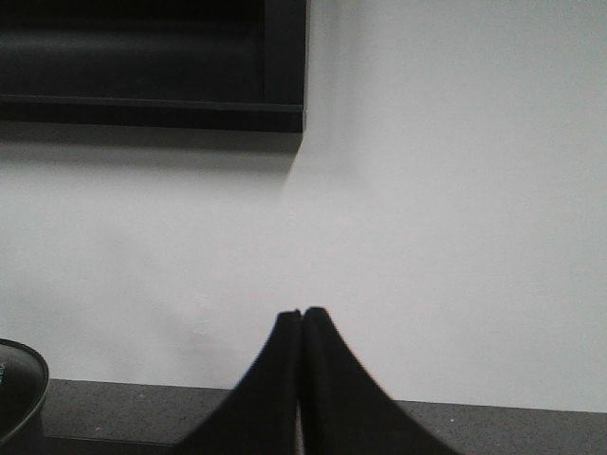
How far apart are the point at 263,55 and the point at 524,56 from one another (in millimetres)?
264

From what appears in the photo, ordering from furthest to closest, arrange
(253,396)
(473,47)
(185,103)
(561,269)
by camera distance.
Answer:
(561,269), (473,47), (185,103), (253,396)

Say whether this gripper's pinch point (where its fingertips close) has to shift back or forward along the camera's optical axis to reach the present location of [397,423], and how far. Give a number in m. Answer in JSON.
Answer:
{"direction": "back", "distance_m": 0.050}

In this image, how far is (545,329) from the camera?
539mm

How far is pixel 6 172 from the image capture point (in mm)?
500

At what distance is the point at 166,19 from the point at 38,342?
39.0 cm

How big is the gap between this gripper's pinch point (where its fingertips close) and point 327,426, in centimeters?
5.1

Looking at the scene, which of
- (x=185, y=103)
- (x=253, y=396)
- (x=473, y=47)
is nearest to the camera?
(x=253, y=396)

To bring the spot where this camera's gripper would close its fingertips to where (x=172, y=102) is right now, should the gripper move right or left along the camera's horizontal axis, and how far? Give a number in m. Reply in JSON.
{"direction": "left", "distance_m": 0.124}

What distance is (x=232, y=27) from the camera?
1.402 ft

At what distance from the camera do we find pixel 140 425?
48.3 cm

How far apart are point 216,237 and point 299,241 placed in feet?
0.30

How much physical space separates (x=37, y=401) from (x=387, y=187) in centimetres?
36.3

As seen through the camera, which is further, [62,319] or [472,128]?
[62,319]

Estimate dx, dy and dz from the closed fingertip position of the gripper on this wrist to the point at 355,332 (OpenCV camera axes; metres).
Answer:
(0.055, 0.101, 0.421)

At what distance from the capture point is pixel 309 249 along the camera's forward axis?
51.7cm

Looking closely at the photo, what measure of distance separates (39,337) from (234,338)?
0.739ft

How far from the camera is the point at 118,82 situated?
0.45 metres

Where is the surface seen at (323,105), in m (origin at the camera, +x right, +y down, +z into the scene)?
(0.017, -0.116, 0.484)

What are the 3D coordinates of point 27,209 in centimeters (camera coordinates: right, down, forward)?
(-30.3, -0.9, 50.8)

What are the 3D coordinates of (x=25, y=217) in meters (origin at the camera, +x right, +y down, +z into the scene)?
(-0.307, 0.000, 0.510)

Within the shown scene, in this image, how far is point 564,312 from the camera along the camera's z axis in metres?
0.53

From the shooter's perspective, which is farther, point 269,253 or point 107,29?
point 269,253

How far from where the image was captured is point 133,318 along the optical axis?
1.754ft

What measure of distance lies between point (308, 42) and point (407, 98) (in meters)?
0.12

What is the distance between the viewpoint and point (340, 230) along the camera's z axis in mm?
513
